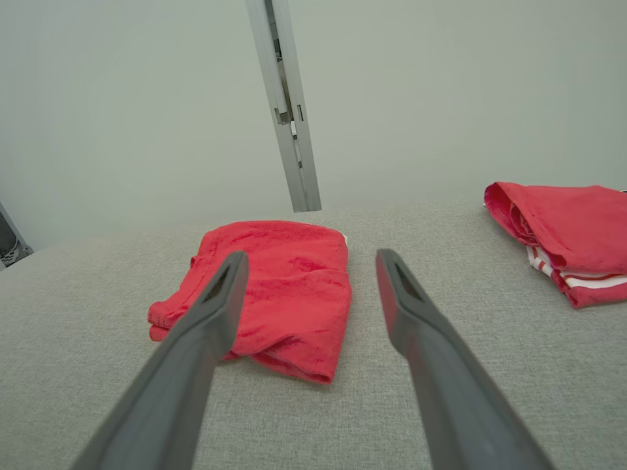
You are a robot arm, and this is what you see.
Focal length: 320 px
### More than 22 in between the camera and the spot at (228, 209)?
Yes.

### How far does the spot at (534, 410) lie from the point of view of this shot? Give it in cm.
20.0 cm.

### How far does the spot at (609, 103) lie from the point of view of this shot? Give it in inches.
25.2 in.

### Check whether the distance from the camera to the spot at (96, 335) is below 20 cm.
No.

